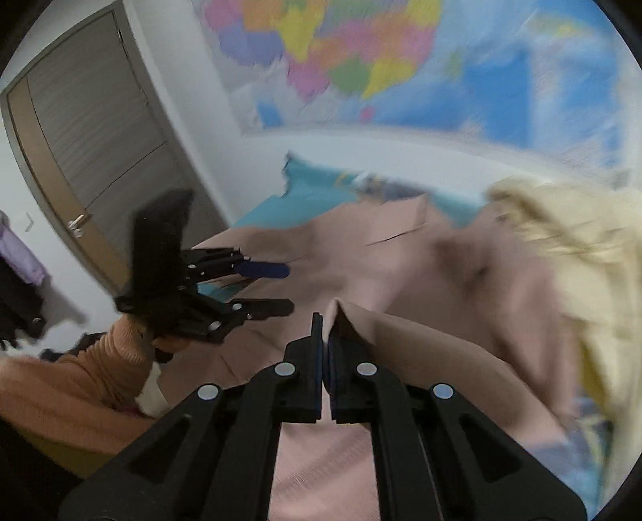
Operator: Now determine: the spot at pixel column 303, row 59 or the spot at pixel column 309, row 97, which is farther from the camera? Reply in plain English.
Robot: Of the spot at pixel column 303, row 59 and the spot at pixel column 309, row 97, the camera is farther from the spot at pixel column 309, row 97.
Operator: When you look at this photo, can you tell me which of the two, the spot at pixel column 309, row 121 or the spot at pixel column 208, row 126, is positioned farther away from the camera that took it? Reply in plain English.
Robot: Of the spot at pixel column 309, row 121 and the spot at pixel column 208, row 126, the one farther from the camera is the spot at pixel column 208, row 126.
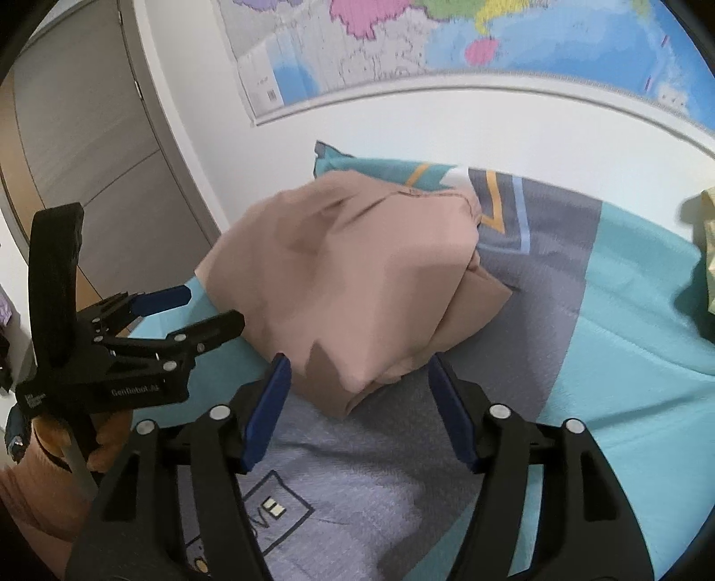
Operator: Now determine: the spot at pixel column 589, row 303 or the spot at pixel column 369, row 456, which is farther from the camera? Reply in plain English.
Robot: Of the spot at pixel column 589, row 303 and the spot at pixel column 369, row 456, the camera is farther from the spot at pixel column 589, row 303.
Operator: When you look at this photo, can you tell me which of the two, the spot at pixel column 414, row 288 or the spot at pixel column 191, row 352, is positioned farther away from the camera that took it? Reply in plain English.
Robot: Of the spot at pixel column 414, row 288 and the spot at pixel column 191, row 352, the one farther from the camera is the spot at pixel column 414, row 288.
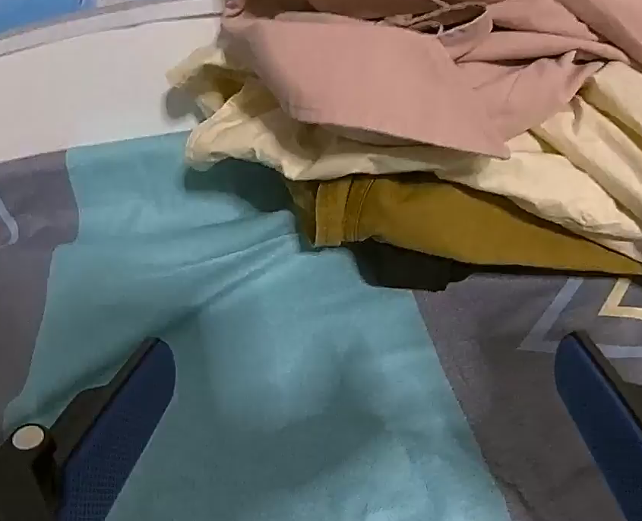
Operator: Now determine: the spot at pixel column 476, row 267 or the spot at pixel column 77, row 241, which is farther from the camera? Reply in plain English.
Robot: Of the spot at pixel column 476, row 267 and the spot at pixel column 77, row 241, the camera is farther from the spot at pixel column 77, row 241.
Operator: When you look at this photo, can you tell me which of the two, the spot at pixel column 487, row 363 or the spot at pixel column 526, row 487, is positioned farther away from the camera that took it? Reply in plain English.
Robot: Of the spot at pixel column 487, row 363 and the spot at pixel column 526, row 487, the one farther from the camera is the spot at pixel column 487, row 363.
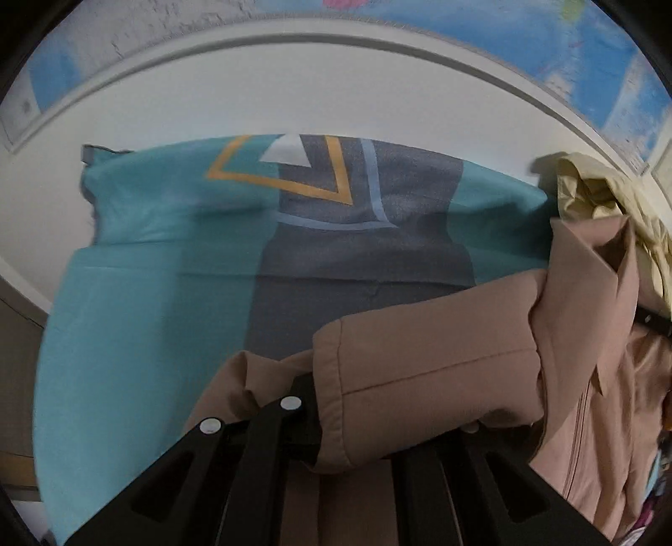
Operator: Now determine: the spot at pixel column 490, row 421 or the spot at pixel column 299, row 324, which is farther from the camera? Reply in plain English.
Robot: Of the spot at pixel column 490, row 421 and the spot at pixel column 299, row 324, the camera is farther from the spot at pixel column 299, row 324.
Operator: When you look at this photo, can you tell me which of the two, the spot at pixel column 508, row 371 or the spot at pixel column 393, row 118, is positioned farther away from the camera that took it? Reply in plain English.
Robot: Of the spot at pixel column 508, row 371 and the spot at pixel column 393, row 118, the one farther from the camera is the spot at pixel column 393, row 118.
